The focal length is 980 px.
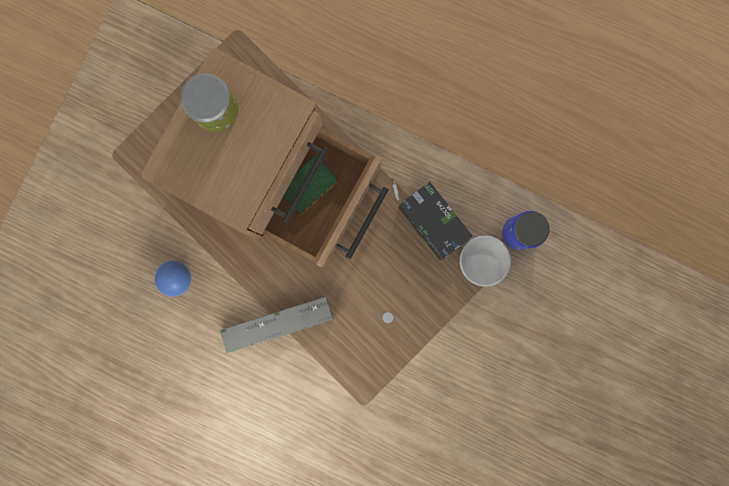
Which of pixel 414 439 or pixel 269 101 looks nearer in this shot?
pixel 269 101

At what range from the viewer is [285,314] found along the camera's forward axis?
5.894ft

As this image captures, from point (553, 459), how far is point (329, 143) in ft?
2.374

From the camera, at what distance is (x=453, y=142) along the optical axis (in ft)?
8.206

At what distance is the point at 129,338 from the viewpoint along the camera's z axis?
6.013ft

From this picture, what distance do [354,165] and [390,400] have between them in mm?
446

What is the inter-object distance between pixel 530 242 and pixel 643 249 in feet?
0.913

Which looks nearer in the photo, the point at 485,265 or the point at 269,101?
the point at 269,101

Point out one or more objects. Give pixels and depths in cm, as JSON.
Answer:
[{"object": "bowl", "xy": [484, 260], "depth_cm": 183.4}, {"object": "jar", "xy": [525, 230], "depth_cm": 169.6}]

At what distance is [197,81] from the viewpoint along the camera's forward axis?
57.87 inches

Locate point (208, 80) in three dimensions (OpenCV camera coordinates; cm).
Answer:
(-23.5, -24.4, 147.0)

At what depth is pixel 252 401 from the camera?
182.9 cm

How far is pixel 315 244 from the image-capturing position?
1.828 metres

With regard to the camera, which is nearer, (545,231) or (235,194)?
(235,194)

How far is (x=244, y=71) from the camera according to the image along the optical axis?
1.581 meters

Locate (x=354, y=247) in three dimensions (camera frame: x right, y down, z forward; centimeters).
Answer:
(-1.9, 0.8, 176.5)

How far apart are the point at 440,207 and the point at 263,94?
39.6 centimetres

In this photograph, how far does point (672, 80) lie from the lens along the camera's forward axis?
2507 mm
